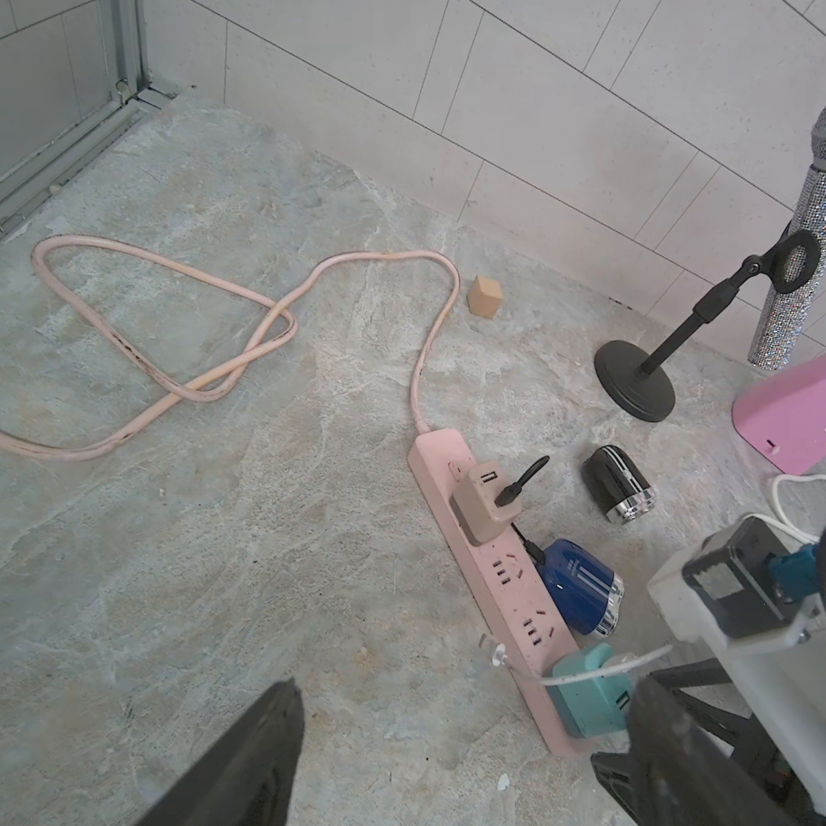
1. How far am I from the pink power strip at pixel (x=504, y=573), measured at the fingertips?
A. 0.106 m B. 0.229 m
B.
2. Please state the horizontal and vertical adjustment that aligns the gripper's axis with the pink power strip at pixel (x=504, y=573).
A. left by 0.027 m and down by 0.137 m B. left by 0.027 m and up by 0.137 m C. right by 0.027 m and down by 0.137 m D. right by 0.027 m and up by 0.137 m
C.
